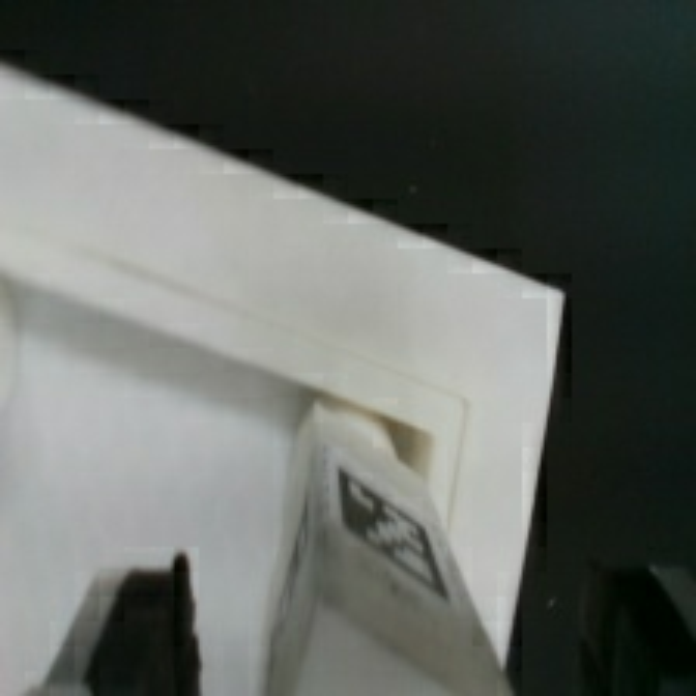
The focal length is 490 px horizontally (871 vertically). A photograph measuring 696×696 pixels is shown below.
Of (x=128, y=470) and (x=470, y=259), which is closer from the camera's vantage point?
(x=470, y=259)

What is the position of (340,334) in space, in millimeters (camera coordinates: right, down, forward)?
(-3, -1, 124)

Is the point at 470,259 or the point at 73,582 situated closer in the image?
the point at 470,259

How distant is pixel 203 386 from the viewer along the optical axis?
0.149m

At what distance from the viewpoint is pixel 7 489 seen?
0.485ft

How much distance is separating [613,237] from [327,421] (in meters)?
0.099

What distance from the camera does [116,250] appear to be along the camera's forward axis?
0.395 ft

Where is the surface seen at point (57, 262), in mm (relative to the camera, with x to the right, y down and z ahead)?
(-72, -11, 120)

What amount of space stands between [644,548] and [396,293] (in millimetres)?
106

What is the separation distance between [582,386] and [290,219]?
0.100 meters

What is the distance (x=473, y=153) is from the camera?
15.1 cm

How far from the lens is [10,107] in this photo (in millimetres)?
117

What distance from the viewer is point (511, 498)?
13.0 centimetres

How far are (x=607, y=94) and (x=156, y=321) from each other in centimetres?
13.6

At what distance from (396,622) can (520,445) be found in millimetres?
70

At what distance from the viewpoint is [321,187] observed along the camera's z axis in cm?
14.9

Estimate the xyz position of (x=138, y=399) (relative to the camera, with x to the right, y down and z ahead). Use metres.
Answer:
(-0.065, 0.010, 0.148)

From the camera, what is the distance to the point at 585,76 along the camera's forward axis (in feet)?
0.493

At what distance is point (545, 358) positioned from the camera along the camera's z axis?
12.8 cm

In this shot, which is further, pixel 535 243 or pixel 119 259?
pixel 535 243

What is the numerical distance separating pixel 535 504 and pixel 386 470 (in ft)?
0.245
